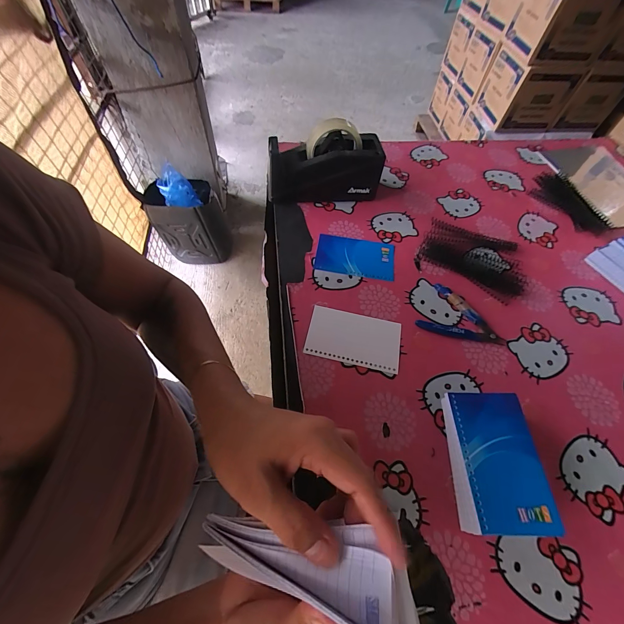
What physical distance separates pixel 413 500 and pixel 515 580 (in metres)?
0.114

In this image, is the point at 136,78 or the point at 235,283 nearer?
the point at 136,78

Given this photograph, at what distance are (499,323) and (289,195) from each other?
0.417 metres

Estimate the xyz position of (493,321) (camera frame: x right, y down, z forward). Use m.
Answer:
(0.276, 0.015, 0.469)

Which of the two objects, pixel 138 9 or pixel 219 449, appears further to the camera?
pixel 138 9

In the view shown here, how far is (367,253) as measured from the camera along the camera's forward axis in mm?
526

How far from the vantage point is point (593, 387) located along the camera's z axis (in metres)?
0.421

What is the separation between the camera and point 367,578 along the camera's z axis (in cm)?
16.8

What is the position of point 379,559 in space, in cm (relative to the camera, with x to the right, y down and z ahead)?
(3.7, 13.6, 17.0)

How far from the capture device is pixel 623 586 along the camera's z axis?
0.308 m

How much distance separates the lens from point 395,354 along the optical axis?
42.7 cm

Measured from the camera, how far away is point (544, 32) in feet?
5.135

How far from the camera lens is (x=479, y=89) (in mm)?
2090

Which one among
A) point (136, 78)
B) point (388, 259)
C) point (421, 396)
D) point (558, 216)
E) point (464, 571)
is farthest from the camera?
point (136, 78)

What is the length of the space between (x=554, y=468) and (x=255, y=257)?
1.535 metres

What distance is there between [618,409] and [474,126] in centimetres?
228.2

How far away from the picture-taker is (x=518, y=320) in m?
0.473

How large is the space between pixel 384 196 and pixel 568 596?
601 millimetres

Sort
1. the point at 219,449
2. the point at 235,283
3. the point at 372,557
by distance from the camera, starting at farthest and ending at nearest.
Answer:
the point at 235,283, the point at 219,449, the point at 372,557

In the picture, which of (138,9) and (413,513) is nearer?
(413,513)

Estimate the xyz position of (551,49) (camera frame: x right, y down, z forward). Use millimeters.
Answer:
(1261, -1383, 1625)

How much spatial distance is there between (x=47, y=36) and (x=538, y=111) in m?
2.384

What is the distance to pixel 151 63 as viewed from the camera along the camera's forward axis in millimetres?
1105
